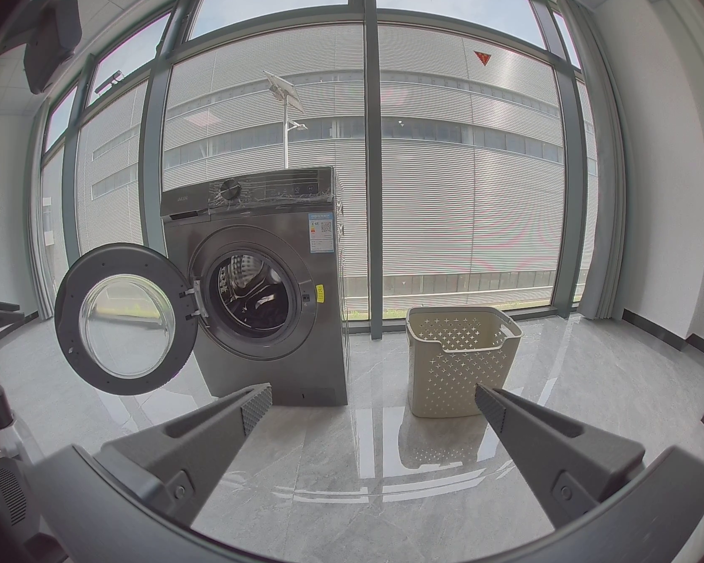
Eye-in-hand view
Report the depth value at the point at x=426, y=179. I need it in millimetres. 1090 millimetres
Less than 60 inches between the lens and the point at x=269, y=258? Yep
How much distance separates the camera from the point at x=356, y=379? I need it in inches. 36.6 inches
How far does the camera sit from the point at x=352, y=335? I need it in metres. 1.313 metres
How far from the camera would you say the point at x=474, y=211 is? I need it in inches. 44.9 inches
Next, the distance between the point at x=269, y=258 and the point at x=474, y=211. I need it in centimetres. 115.0 centimetres
